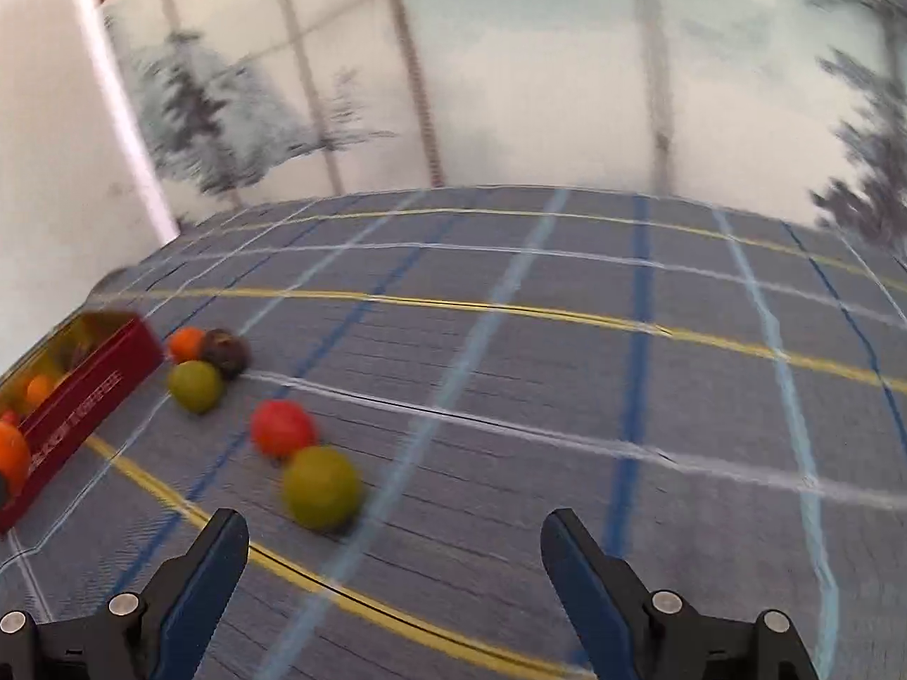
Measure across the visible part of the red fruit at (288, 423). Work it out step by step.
True size ≈ 3.3 cm
Opposite edges: (253, 444), (307, 413)
Size in the image = sqrt((307 - 253)^2 + (444 - 413)^2) = 62 px
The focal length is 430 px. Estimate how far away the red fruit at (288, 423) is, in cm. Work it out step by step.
Depth = focal length * true size / size in the image = 430 * 3.3 / 62 = 22.9 cm
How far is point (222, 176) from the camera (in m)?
1.42
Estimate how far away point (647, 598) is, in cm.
6.7
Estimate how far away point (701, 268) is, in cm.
29.0
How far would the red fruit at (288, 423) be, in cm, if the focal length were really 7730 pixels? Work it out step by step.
Depth = focal length * true size / size in the image = 7730 * 3.3 / 62 = 411.4 cm
